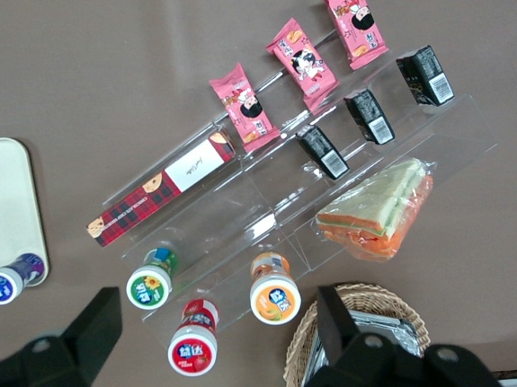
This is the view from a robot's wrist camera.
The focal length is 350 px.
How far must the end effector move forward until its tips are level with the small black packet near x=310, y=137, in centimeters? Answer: About 29.3 cm.
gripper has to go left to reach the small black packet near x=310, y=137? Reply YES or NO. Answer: NO.
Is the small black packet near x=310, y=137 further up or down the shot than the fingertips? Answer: Up.
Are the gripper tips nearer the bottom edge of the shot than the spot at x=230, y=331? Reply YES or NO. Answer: NO.
